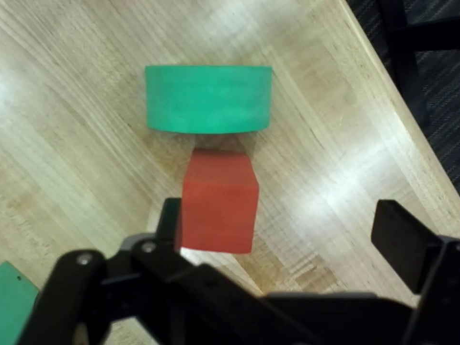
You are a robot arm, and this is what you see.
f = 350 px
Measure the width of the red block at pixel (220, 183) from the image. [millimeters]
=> 36 millimeters
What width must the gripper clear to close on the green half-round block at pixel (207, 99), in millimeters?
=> 37 millimeters
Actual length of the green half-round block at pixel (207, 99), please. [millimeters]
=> 76 millimeters
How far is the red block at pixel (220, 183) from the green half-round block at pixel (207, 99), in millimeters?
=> 53 millimeters
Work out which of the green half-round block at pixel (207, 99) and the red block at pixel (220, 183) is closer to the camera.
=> the red block
